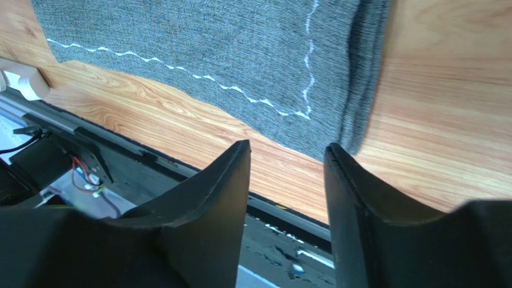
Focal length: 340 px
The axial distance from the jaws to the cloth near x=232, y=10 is 8 cm.
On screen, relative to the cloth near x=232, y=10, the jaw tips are lower.
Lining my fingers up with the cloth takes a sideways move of 3 cm to the left.
